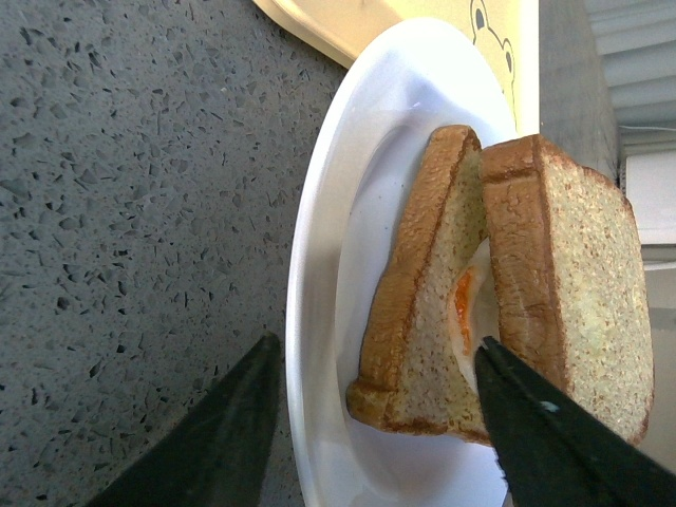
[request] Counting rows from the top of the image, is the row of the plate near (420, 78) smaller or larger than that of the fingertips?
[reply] Smaller.
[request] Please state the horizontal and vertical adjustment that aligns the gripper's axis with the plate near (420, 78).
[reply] Right 1.8 cm / up 5.2 cm.
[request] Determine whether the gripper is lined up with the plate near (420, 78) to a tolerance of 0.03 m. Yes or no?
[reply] No.
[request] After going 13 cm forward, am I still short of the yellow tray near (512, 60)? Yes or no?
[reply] Yes.
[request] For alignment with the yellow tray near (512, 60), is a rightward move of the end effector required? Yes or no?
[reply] Yes.
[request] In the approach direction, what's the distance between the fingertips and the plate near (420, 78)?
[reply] About 6.6 cm.
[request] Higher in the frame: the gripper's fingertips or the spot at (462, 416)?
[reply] The gripper's fingertips.
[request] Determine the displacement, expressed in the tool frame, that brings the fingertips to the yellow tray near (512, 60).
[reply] Right 12.0 cm / up 4.2 cm / forward 26.1 cm.
